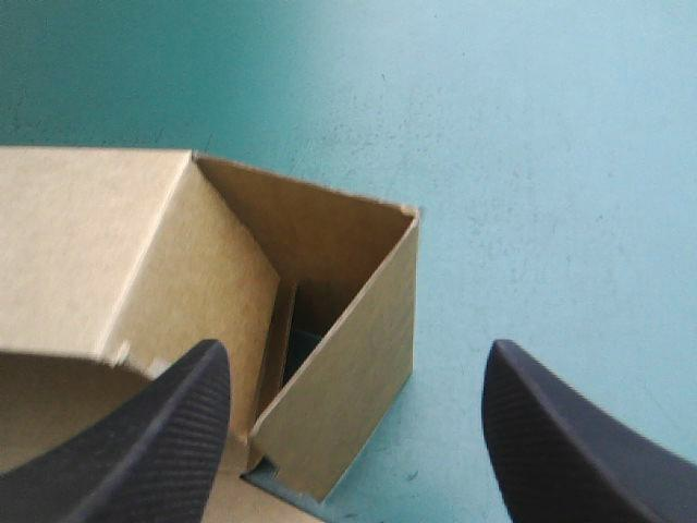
Q1. Is it more than 100 cm from the camera to the point at x=646, y=189?
A1. no

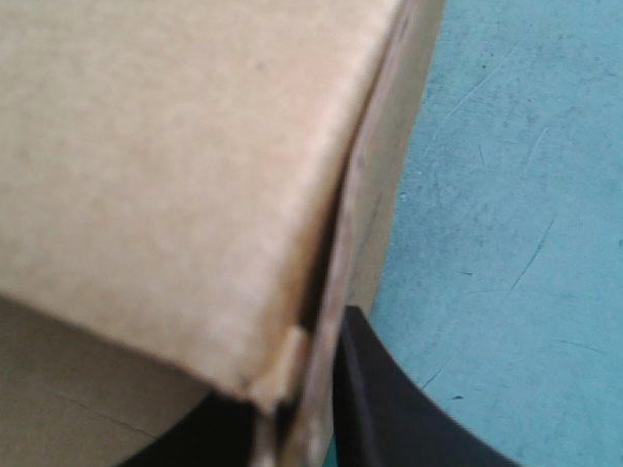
Q2. Is it more than 40 cm from the camera to the point at x=572, y=376?
A2. no

